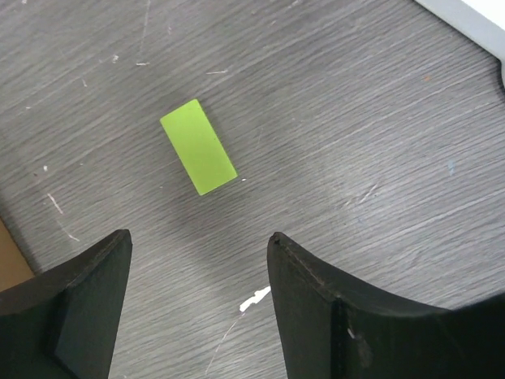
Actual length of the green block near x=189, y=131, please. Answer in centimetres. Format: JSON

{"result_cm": 5}

